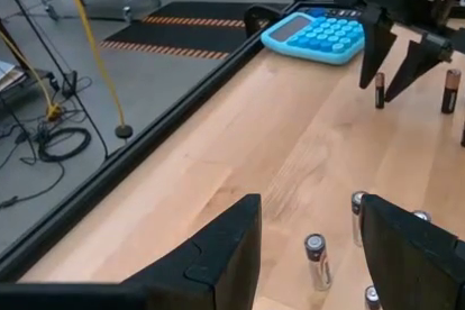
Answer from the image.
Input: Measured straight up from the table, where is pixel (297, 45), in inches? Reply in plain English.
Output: Pixel (297, 45) is 0.8 inches above the table.
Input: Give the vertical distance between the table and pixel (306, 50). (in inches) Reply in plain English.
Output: Pixel (306, 50) is 0.7 inches above the table.
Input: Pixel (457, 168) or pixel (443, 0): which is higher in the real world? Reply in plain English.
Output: The one that's higher is pixel (443, 0).
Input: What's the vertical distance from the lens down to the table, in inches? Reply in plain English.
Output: The lens's height over the table is 10.1 inches.
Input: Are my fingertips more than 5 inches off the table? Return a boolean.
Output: True.
